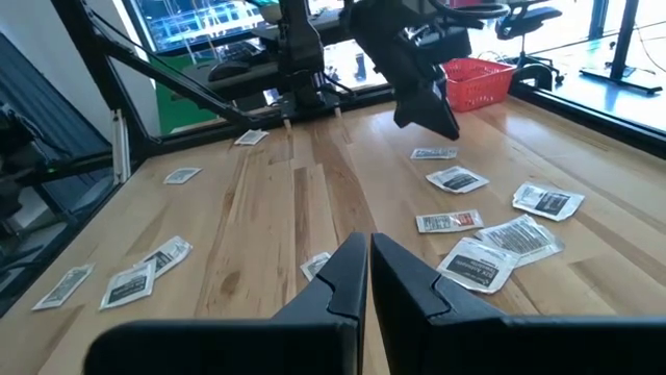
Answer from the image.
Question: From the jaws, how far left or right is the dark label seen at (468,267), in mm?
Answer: right 97 mm

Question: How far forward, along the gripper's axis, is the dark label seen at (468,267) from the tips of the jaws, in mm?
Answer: approx. 147 mm

